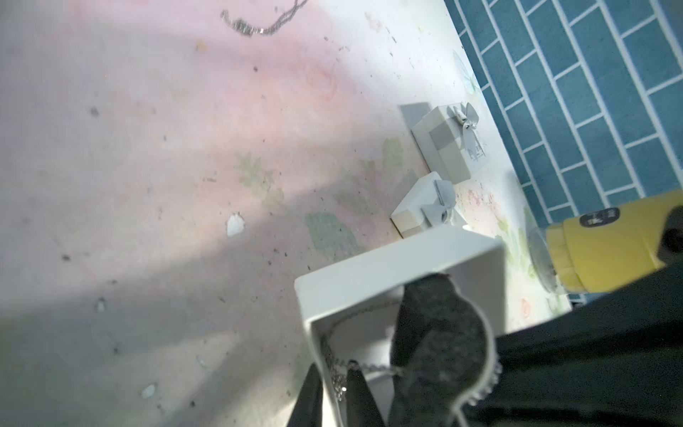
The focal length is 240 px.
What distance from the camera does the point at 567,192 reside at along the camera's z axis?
1.520 feet

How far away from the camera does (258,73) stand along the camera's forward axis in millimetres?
160

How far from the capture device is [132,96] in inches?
4.48

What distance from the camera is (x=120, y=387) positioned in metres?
0.087

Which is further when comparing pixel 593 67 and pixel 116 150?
pixel 593 67

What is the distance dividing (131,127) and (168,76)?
0.117ft

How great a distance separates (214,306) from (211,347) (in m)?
0.016

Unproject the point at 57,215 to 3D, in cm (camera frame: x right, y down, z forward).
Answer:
(-10.3, -0.5, 8.9)

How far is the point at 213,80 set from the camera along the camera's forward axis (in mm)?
140

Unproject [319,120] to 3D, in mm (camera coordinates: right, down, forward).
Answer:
(-11, -77, 182)

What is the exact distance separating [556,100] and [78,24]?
0.640m

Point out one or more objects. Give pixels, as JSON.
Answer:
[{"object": "box", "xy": [388, 267]}, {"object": "necklace", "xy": [373, 367]}]

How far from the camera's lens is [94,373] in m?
0.084

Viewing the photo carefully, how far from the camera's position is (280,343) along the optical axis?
0.404 ft

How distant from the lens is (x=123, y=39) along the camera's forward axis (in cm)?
11.8

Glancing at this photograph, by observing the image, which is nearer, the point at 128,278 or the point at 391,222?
the point at 128,278

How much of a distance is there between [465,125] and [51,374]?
31.7 centimetres

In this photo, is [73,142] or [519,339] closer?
[519,339]
